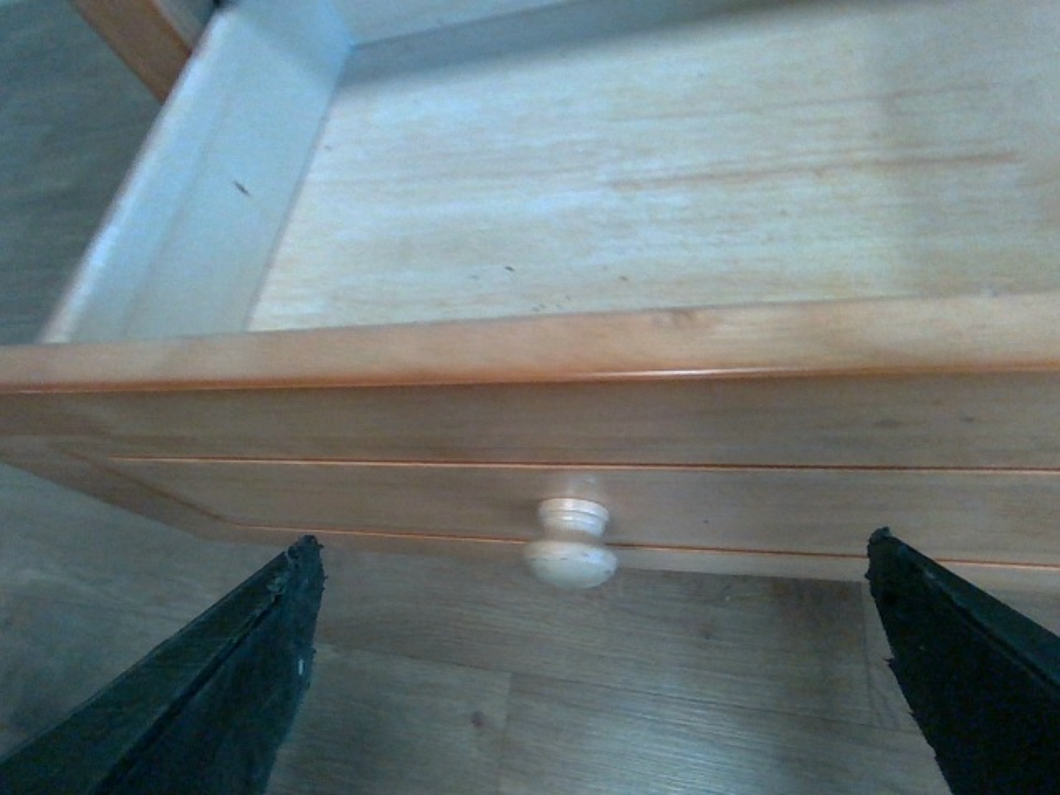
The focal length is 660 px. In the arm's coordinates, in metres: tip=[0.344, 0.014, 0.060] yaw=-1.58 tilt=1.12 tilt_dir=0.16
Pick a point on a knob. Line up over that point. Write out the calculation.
Knob: pixel (572, 544)
Spot straight below the gripper: (728, 759)
Gap right in the picture ≈ -0.015 m
Gap up in the picture ≈ 0.024 m
Picture right, in the arm's axes = (cos(yaw), sin(yaw)) = (cos(-1.58), sin(-1.58)) = (-0.009, -1.000)
Picture up, in the arm's axes = (-sin(yaw), cos(yaw)) = (1.000, -0.009)
Move = gap right × picture right + gap up × picture up = -0.015 × (-0.009, -1.000) + 0.024 × (1.000, -0.009) = (0.024, 0.015) m
New position = tip + move = (0.344, 0.014) + (0.024, 0.015) = (0.368, 0.029) m
Distance to move = √(0.024² + 0.015²) = 0.028 m
Already lined up (within 0.02 m)? 0.028 ≥ 0.02, so no
